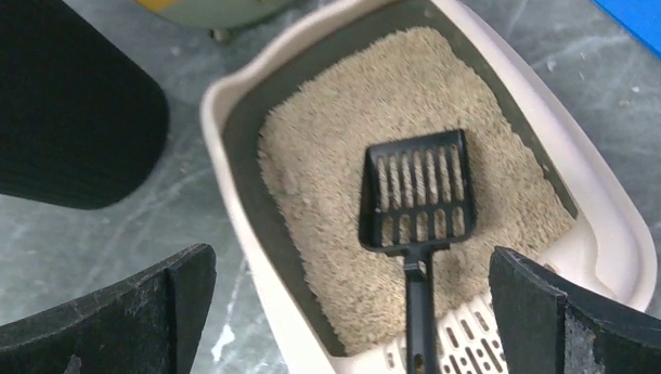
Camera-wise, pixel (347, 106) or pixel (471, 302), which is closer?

Pixel (471, 302).

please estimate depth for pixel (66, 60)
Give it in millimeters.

Roughly 436 mm.

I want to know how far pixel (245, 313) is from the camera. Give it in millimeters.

Roughly 468 mm.

